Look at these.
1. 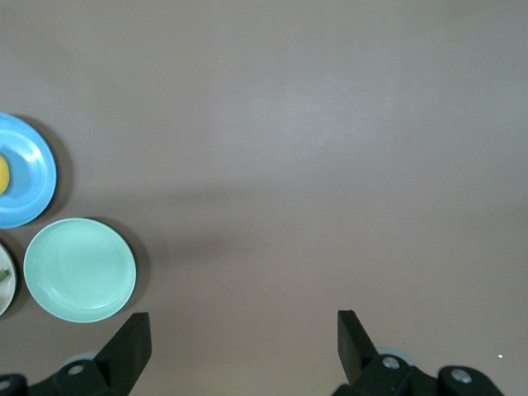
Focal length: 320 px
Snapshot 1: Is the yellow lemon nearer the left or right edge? Left.
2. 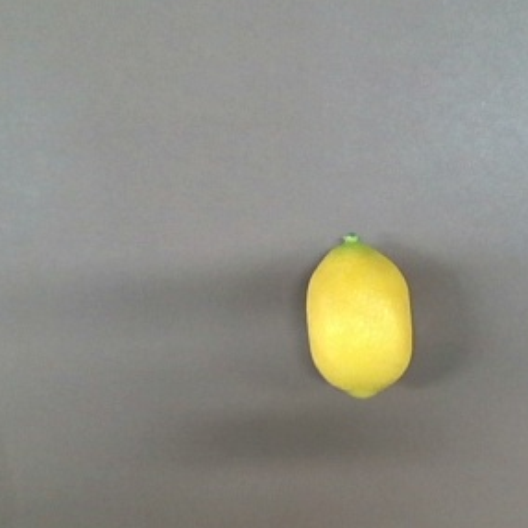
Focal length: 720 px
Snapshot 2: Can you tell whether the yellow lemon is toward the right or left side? Right.
